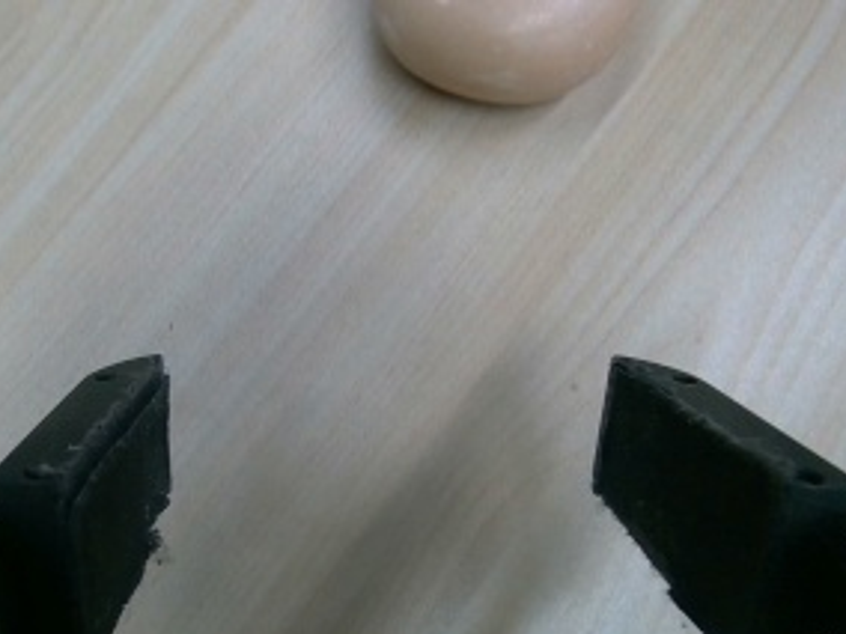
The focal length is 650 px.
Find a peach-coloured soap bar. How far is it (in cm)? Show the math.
Pixel: (495, 52)
Endpoints: (394, 52), (612, 52)
Span in pixels = 612 - 394 = 218 px
Physical span: about 4.3 cm
Distance = focal length * physical span / span in pixels = 650 * 4.3 / 218 = 12.8 cm
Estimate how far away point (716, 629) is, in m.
0.07
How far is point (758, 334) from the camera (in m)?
0.13
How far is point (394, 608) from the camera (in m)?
0.13
